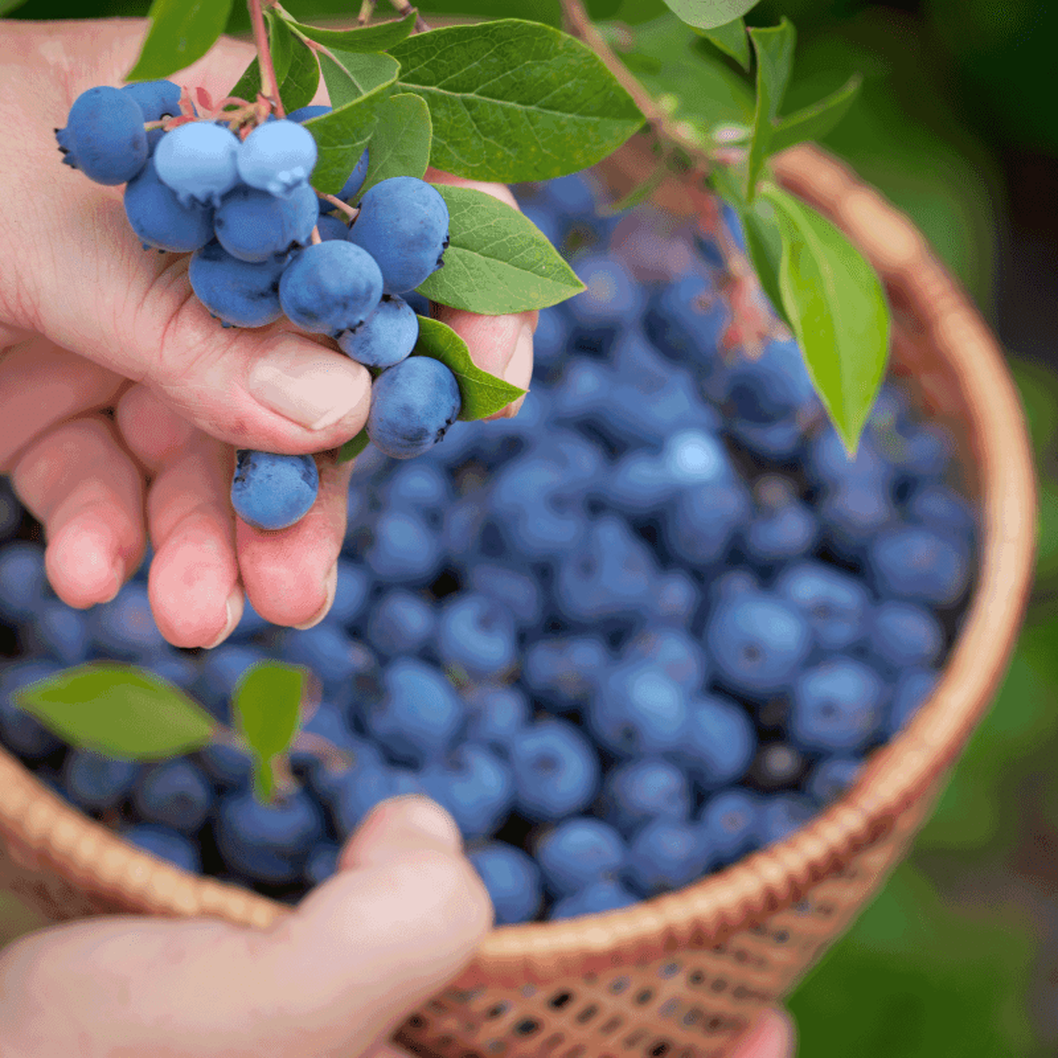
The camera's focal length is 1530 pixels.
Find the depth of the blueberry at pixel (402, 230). The camera sees the blueberry at pixel (402, 230) at a depth of 187 mm.
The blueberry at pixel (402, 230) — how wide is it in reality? The true width of the blueberry at pixel (402, 230) is 14 mm.
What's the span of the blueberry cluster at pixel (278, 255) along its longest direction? Physically, the blueberry cluster at pixel (278, 255) is about 57 mm in length.
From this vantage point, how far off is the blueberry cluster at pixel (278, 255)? The blueberry cluster at pixel (278, 255) appears at a camera distance of 184 mm.
